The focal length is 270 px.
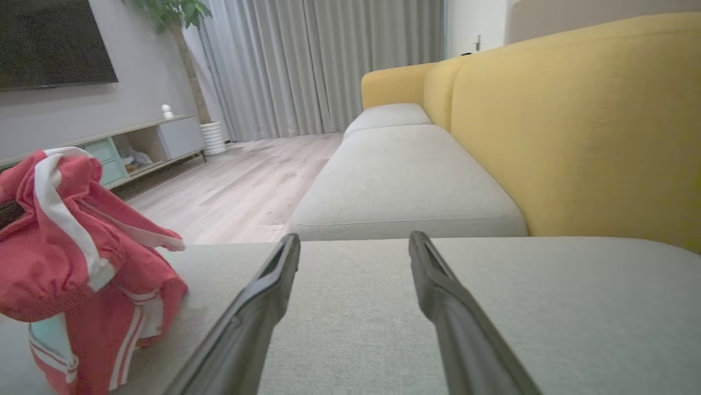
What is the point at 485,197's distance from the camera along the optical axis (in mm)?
627

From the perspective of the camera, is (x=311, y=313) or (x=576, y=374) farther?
(x=311, y=313)

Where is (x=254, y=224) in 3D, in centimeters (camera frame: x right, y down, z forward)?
(-51.7, 2.6, 144.2)

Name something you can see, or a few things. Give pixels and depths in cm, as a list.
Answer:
- garment (72, 263): 19.5 cm

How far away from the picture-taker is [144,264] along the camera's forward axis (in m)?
0.26

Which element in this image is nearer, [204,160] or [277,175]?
[277,175]

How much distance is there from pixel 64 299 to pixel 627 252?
2.062 feet

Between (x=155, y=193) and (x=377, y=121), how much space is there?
187.1 cm

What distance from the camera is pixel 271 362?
26.6 cm

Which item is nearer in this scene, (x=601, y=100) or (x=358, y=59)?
(x=601, y=100)

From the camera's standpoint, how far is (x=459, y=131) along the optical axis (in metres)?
1.28

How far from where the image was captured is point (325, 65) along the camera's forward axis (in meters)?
3.39

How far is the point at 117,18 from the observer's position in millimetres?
2274

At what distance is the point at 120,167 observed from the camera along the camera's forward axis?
2.01 meters

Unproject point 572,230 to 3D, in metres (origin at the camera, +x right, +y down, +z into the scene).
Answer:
(0.430, 0.020, 0.514)

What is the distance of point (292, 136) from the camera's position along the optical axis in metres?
3.84

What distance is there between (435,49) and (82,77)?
11.249 ft

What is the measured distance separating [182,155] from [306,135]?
5.355ft
